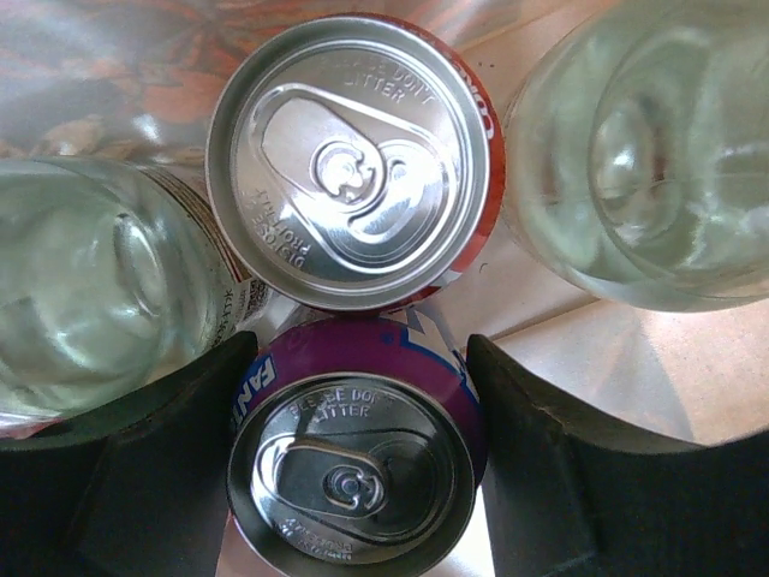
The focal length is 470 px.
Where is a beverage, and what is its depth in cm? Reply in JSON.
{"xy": [358, 457], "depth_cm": 9.4}
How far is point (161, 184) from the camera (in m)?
0.101
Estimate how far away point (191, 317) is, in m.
0.105
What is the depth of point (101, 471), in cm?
6.8
